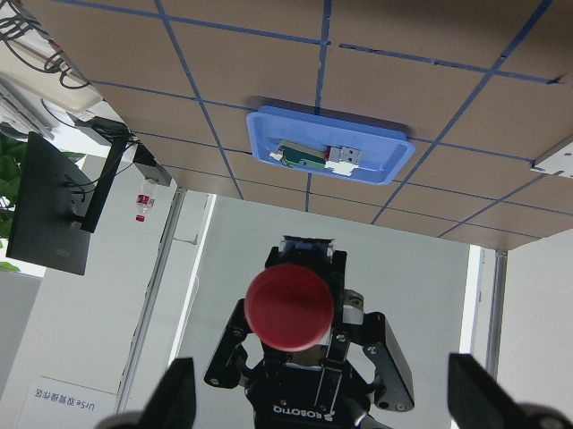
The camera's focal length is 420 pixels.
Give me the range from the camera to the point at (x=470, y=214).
About 46.4 in from the camera.

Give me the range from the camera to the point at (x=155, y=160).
About 50.6 in from the camera.

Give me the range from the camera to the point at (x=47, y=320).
About 101.5 in from the camera.

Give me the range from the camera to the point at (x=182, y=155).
About 47.0 in from the camera.

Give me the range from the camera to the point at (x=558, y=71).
About 21.7 in from the camera.

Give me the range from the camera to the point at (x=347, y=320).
About 9.7 in from the camera.

